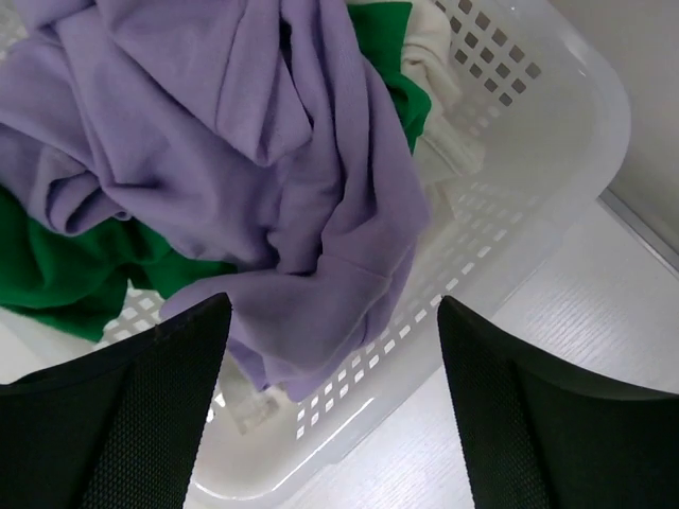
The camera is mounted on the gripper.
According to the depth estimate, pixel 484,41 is 18.5 centimeters from the camera.
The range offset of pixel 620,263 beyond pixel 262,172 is 9.2 centimeters.
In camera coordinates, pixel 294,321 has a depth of 16.5 centimeters.
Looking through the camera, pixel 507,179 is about 19.3 centimeters away.
